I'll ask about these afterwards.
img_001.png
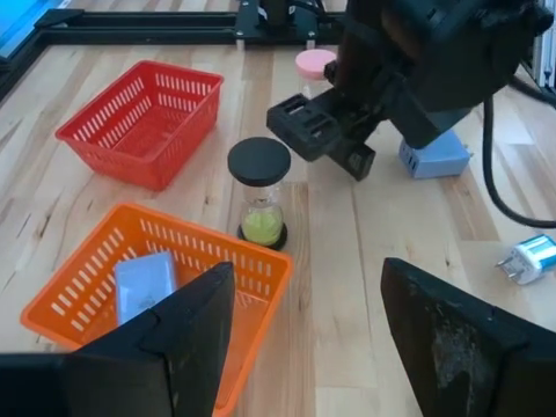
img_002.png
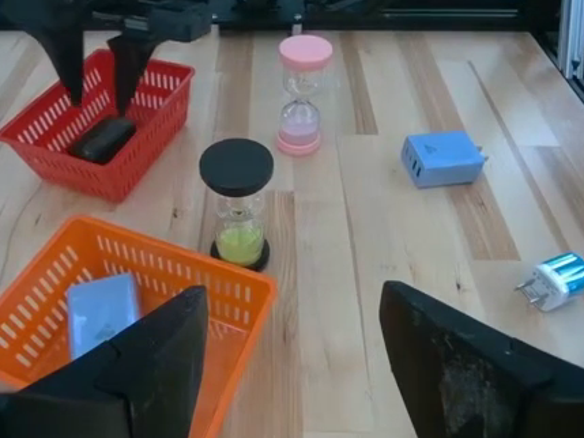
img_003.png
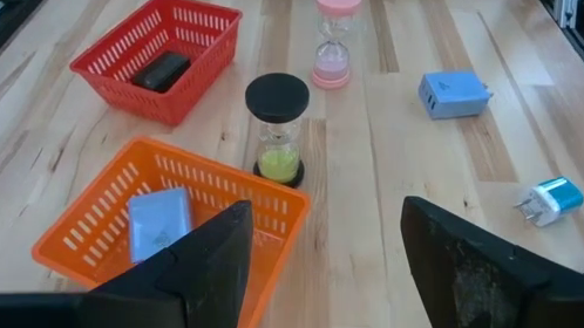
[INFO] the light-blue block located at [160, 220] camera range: 28.9 centimetres
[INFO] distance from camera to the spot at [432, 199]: 33.5 centimetres
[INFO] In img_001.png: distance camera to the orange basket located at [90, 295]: 29.0 centimetres
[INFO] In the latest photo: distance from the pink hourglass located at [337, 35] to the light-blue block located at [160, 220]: 24.5 centimetres
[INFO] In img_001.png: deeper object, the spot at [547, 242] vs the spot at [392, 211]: the spot at [392, 211]
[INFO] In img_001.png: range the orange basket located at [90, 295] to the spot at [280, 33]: 45.7 centimetres
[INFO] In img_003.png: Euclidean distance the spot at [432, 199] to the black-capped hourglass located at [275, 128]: 15.5 centimetres
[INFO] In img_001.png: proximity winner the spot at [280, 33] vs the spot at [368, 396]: the spot at [368, 396]
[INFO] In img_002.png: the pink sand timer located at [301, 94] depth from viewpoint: 39.1 centimetres
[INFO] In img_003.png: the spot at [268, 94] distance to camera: 27.4 centimetres
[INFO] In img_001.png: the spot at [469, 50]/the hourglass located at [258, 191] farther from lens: the hourglass located at [258, 191]
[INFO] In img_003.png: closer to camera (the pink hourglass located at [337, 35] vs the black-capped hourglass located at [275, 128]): the black-capped hourglass
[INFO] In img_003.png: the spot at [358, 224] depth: 32.1 centimetres
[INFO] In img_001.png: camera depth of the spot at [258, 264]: 28.1 centimetres
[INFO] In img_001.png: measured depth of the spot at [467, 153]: 38.3 centimetres
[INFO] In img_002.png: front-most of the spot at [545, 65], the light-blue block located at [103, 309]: the light-blue block located at [103, 309]
